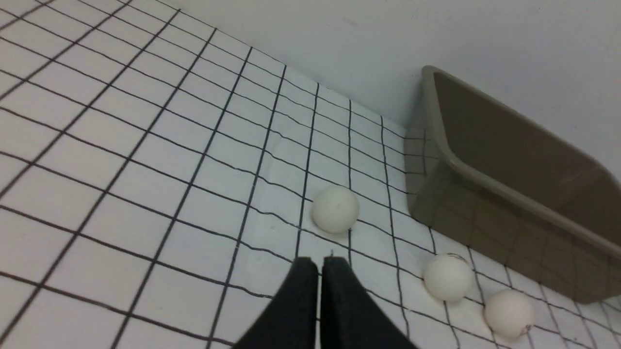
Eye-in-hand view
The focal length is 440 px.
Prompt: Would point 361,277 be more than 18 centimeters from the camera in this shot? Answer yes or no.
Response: yes

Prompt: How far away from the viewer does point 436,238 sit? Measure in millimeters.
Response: It's about 441 millimeters away.

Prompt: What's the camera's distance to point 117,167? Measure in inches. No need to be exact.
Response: Somewhere near 12 inches.

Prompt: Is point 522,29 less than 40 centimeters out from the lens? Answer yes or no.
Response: no

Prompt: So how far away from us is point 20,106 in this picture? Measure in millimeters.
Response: Estimated at 309 millimeters.

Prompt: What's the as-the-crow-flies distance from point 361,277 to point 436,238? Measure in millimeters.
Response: Estimated: 125 millimeters.

